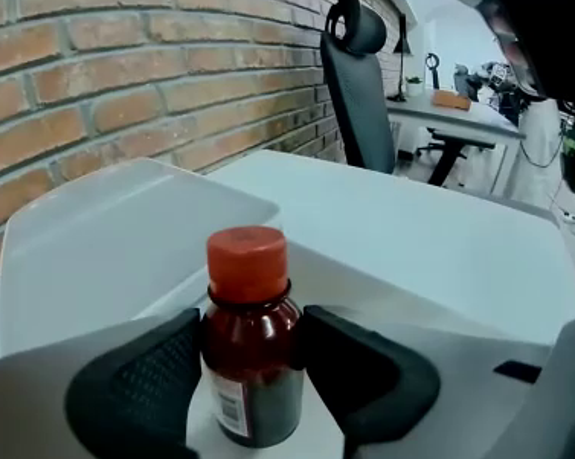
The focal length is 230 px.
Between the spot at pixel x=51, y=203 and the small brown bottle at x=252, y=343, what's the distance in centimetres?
26.6 cm
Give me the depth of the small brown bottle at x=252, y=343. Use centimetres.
7.9 cm
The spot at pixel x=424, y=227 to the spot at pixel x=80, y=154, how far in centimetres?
45.7 cm
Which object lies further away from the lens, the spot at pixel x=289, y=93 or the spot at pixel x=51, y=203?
The spot at pixel x=289, y=93
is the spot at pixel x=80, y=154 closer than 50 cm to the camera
Yes
